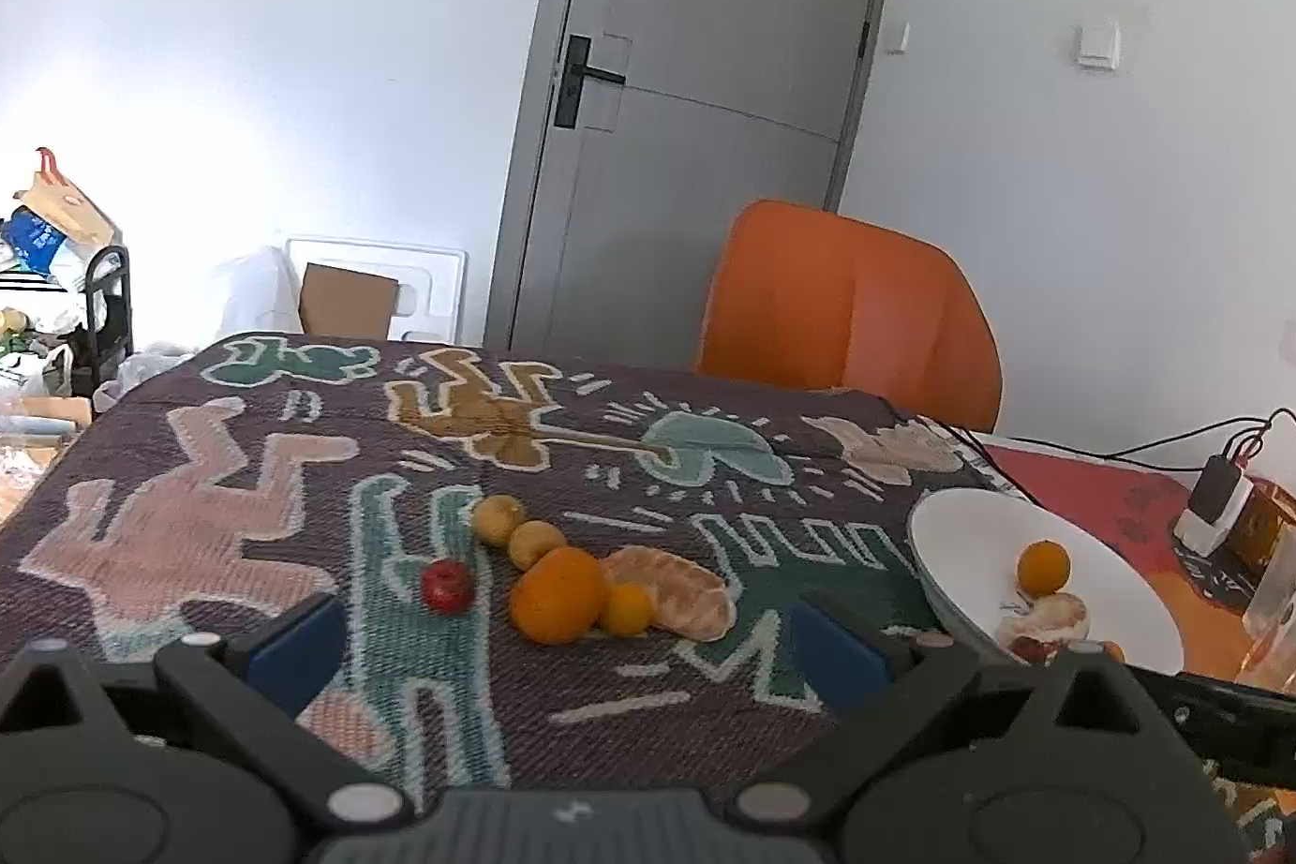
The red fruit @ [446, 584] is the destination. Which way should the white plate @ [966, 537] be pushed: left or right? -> Left
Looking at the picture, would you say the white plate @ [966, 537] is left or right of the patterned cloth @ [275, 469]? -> Right
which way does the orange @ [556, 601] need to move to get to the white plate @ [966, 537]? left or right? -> Right
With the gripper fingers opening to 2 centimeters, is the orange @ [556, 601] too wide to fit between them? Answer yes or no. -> Yes
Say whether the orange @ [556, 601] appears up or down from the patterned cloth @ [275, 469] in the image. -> Down
